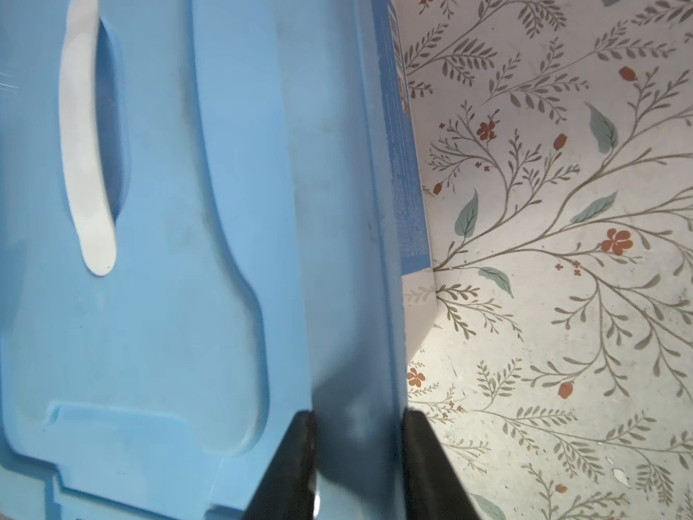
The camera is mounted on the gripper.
<question>If the blue lid at (146, 374) were pushed to the right in the image, would it end up nearer the photo's centre?</question>
<answer>yes</answer>
<question>If the robot's leftward approach in the camera view was meant to end in line with the white handle at (77, 70), which error did it make, stopped short or overshot?</question>
<answer>stopped short</answer>
